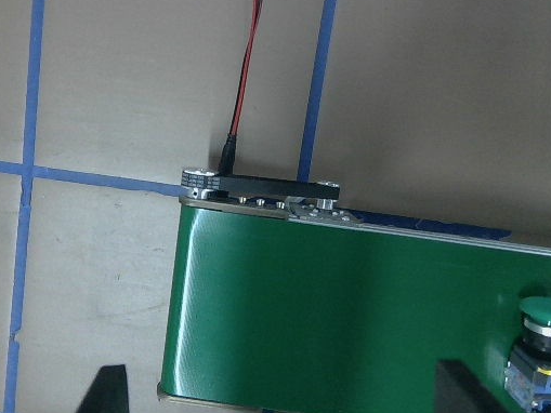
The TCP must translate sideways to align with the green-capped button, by 20.8cm right.
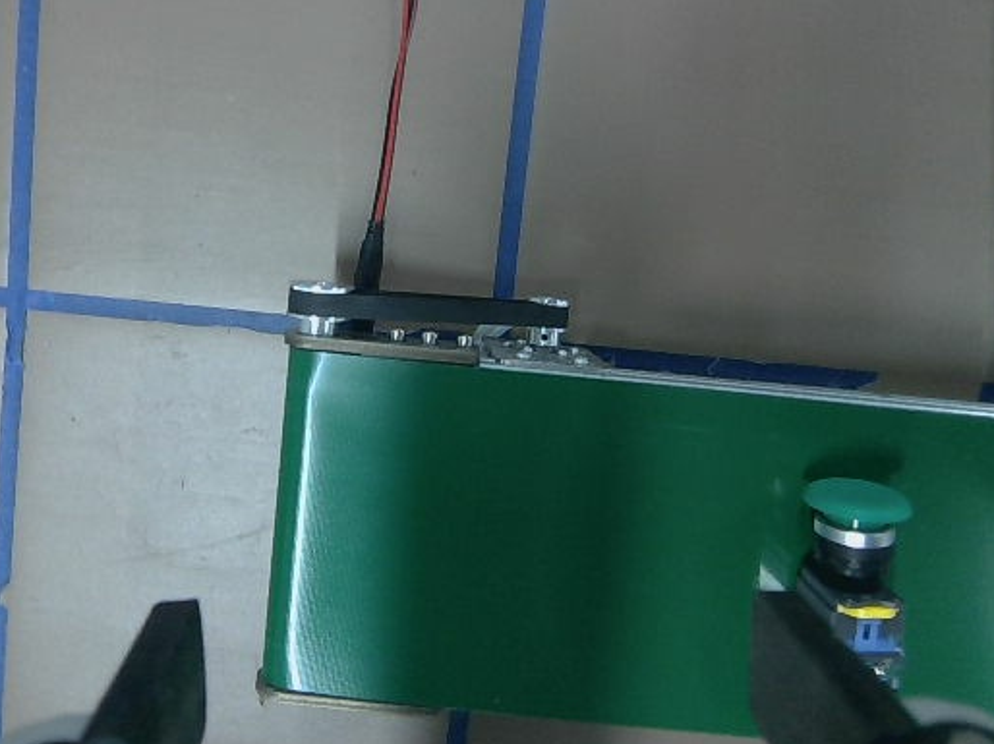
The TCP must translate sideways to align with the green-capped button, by 16.7cm right.
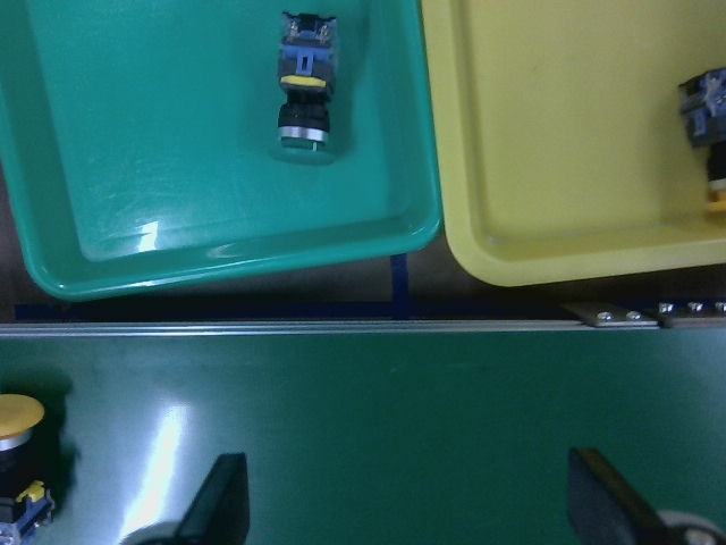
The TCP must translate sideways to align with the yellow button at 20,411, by 18.4cm left.
